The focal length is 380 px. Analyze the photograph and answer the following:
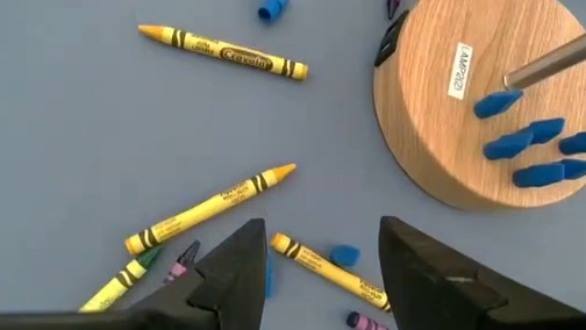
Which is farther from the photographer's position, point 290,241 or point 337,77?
point 337,77

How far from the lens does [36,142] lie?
183 millimetres

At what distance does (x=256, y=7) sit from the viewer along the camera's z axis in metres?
0.225

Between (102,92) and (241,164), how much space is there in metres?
0.080

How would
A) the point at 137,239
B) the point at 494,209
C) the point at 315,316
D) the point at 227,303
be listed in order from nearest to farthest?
1. the point at 227,303
2. the point at 137,239
3. the point at 315,316
4. the point at 494,209

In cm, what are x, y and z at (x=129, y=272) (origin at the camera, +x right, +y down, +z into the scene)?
(-7.5, 4.9, 17.3)

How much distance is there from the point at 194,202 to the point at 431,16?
0.162 m

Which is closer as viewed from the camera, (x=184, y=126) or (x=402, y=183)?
(x=184, y=126)

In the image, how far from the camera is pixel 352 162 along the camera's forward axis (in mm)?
219

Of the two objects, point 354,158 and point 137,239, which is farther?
point 354,158

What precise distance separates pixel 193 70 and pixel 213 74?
11 millimetres

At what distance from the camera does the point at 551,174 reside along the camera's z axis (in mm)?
184

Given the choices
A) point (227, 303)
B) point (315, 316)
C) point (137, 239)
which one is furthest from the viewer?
point (315, 316)

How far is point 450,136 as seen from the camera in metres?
0.199

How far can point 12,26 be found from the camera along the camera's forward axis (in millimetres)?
192

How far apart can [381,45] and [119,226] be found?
17.6cm

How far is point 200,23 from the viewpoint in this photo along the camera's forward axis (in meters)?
0.215

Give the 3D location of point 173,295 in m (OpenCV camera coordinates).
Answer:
(-0.020, 0.022, 0.064)

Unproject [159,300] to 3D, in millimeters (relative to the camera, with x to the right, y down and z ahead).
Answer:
(-22, 23, 63)

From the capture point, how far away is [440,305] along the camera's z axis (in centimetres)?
7.4

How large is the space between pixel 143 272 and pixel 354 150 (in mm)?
128

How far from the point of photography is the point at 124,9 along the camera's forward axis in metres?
0.207

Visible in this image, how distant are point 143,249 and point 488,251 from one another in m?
0.194
